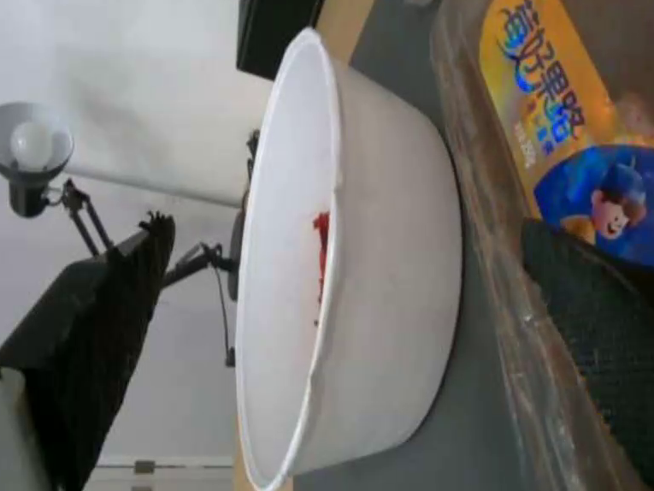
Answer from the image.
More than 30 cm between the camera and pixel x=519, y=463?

no

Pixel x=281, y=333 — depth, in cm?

approximately 37.4 cm

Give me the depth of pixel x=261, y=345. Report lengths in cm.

approximately 36.9 cm

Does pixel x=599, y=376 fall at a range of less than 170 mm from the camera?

yes

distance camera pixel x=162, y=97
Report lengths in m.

approximately 0.790 m

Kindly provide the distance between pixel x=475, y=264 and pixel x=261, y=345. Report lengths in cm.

approximately 20.5 cm

